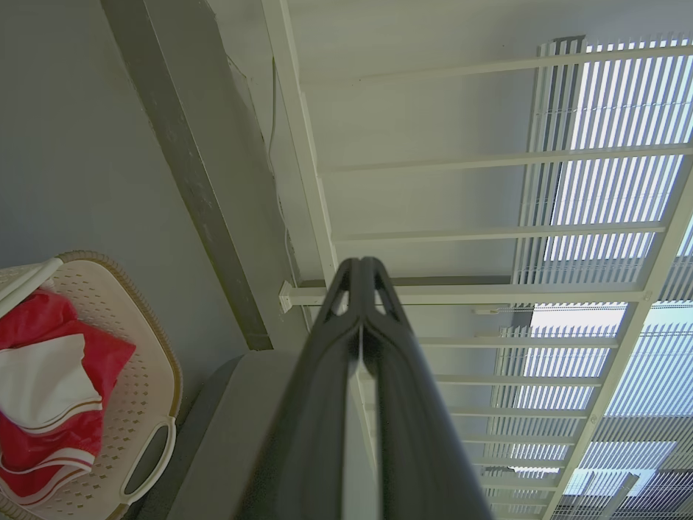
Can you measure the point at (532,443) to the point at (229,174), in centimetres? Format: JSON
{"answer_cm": 139.4}
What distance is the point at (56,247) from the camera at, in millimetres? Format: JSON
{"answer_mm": 483}
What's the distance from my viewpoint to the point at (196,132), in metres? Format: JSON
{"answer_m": 0.686}
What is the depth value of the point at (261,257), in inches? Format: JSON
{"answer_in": 37.9}
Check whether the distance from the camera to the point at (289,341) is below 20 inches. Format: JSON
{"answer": false}
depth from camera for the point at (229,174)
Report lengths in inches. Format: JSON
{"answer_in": 31.7}
